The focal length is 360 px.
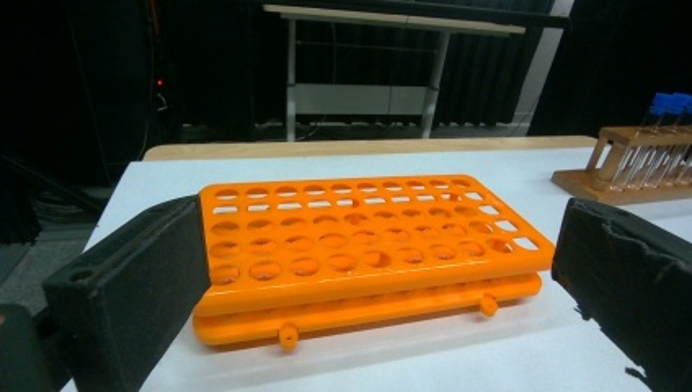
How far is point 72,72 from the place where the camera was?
108.7 cm

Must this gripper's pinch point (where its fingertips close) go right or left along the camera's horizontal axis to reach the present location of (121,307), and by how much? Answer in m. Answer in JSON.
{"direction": "left", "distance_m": 0.048}

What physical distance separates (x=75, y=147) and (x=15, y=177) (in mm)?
181

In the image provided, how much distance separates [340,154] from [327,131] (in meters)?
1.712

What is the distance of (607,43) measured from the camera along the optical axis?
120.2 centimetres

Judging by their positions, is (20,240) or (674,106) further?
(20,240)

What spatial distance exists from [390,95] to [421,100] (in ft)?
0.610

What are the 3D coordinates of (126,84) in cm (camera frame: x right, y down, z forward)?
(-76.0, -39.0, 121.8)

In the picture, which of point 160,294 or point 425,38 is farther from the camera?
point 425,38

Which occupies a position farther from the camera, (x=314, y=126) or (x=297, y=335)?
(x=314, y=126)

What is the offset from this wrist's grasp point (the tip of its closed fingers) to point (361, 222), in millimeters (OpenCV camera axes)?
(2, 12, 146)

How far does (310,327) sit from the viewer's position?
0.691 ft

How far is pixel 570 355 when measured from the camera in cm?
22.9

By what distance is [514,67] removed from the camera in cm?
245.9

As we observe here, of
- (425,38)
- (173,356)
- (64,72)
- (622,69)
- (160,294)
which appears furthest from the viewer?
(425,38)

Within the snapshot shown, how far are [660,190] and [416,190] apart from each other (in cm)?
34.8

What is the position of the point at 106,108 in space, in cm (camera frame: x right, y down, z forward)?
(-82.4, -30.4, 121.1)

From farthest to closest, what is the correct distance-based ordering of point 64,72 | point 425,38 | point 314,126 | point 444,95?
point 444,95
point 314,126
point 425,38
point 64,72

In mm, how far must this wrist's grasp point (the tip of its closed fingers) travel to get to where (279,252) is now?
120

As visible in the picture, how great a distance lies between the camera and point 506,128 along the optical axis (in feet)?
8.606

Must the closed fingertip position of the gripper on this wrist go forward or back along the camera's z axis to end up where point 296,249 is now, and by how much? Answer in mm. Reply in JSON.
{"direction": "forward", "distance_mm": 113}

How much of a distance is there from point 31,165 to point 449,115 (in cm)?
227.6

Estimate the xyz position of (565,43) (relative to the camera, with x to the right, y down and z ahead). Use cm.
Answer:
(86.0, -60.2, 137.8)

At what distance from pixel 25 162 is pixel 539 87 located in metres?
2.943

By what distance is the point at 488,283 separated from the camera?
24.2 centimetres

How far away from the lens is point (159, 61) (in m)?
1.789

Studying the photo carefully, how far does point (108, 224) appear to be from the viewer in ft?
0.990
